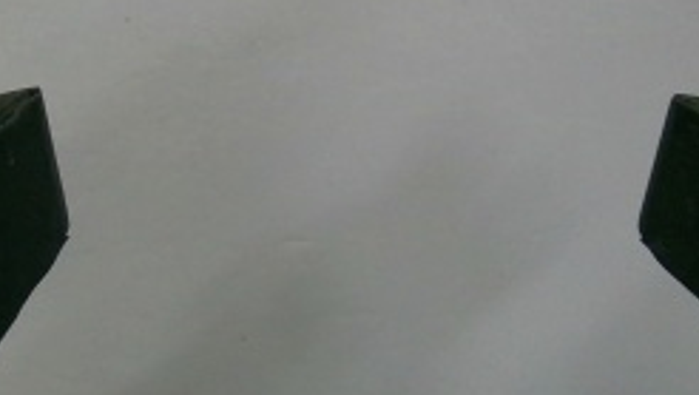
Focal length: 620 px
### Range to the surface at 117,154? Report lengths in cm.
Around 16 centimetres.

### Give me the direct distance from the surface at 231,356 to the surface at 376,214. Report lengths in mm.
approx 51 millimetres

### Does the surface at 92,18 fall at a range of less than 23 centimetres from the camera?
yes

